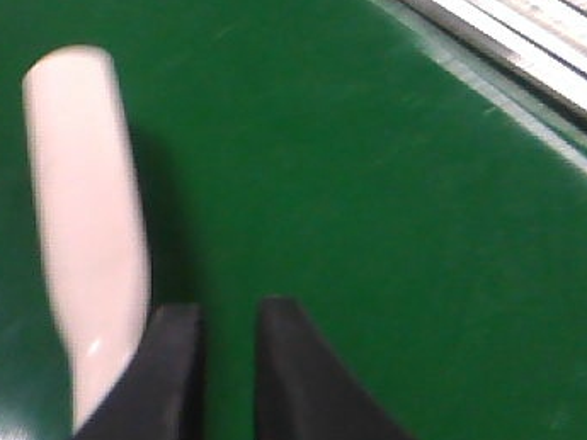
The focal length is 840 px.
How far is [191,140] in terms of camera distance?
425mm

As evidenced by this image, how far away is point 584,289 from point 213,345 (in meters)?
0.165

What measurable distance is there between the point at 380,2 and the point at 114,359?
0.273 m

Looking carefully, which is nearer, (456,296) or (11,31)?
(456,296)

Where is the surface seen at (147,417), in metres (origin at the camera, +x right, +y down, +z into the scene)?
(-0.015, 0.020, 0.086)

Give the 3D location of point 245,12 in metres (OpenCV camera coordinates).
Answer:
(-0.027, -0.119, 0.476)

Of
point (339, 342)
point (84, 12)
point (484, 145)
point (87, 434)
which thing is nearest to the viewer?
point (87, 434)

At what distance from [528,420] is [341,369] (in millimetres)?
284

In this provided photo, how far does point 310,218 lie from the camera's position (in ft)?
1.326

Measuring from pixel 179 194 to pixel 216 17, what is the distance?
124mm

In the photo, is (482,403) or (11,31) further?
(11,31)

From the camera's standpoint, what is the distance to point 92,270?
32.9 centimetres

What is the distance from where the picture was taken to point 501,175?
42.1 cm

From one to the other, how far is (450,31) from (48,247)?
0.844ft

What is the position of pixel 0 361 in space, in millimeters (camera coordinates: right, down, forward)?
(-125, 61, 359)

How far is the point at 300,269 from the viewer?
0.390m

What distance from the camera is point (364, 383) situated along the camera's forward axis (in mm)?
363

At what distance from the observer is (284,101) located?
44.2 cm

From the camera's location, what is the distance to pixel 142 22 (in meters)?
0.471

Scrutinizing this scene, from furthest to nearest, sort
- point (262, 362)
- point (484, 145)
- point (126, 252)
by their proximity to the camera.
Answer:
point (484, 145)
point (126, 252)
point (262, 362)

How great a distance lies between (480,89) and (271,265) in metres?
0.154

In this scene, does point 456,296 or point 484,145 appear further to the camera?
point 484,145

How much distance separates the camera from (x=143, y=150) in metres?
0.419
